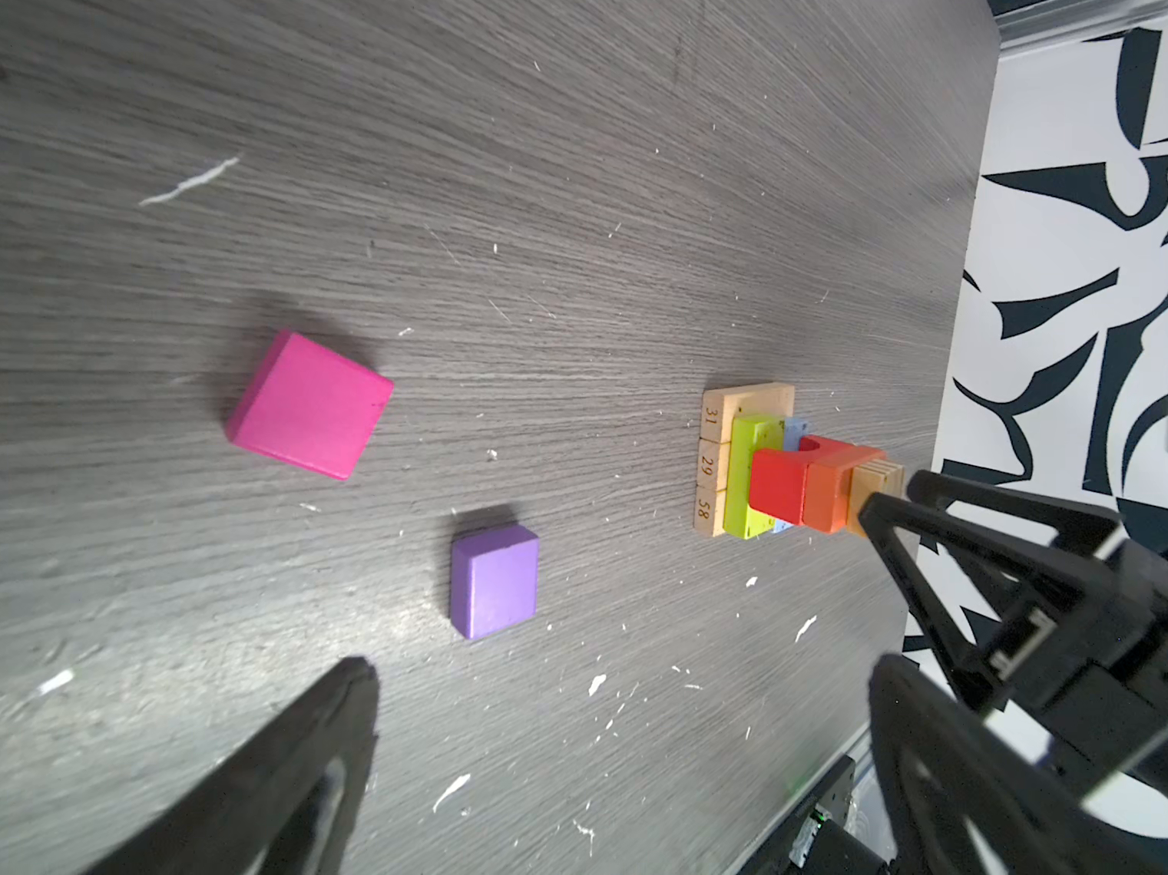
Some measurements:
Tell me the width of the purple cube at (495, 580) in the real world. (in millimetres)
about 32 mm
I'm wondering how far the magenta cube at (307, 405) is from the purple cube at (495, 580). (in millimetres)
about 85 mm
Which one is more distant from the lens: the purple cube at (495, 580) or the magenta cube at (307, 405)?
the purple cube
